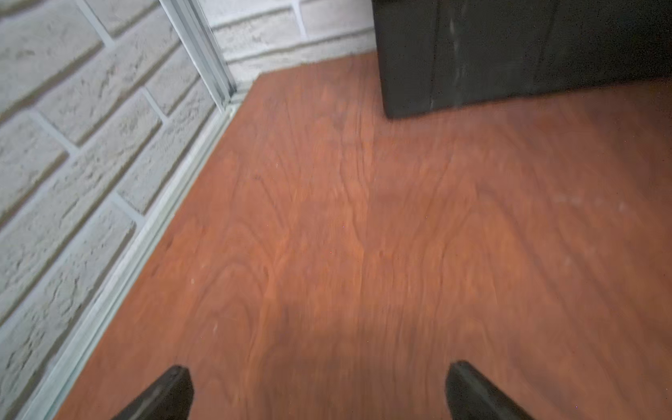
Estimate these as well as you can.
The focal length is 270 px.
Is the distance from the camera to the spot at (78, 175) greater than the distance to the spot at (633, 233)?
A: No B: Yes
Answer:
B
From where this photo was taken, how far away is the spot at (408, 194)?
A: 21.8 cm B: 10.8 cm C: 5.4 cm D: 2.7 cm
Answer:
A
Find the distance between the spot at (79, 253) and the camera.
A: 42.4 cm B: 25.7 cm C: 70.0 cm
Answer:
B
Report the depth value at the spot at (552, 358).
A: 13.4 cm B: 61.4 cm C: 6.3 cm D: 28.7 cm
Answer:
A
Please report the distance between the lens and the spot at (510, 165).
A: 21.5 cm B: 14.4 cm C: 6.5 cm D: 9.7 cm
Answer:
A
Estimate the true distance between the spot at (77, 305) and the spot at (510, 165).
A: 40.9 cm B: 171.8 cm C: 352.0 cm D: 83.8 cm
Answer:
A
Tell me how far into the scene the spot at (77, 305) sits, measured from the camera.
A: 25.2 cm B: 16.8 cm
Answer:
A
